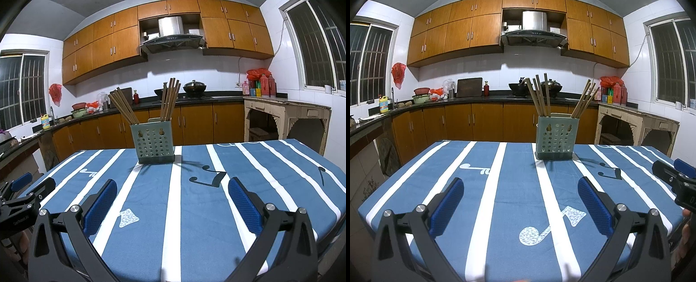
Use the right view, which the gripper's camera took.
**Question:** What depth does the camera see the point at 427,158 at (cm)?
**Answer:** 39.9 cm

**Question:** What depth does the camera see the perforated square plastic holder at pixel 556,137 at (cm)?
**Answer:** 43.2 cm

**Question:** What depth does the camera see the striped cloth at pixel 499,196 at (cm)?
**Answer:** 28.0 cm

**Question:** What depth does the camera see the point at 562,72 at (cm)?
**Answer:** 190.8 cm

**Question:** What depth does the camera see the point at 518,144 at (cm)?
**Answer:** 57.0 cm

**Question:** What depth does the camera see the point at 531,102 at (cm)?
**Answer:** 151.9 cm

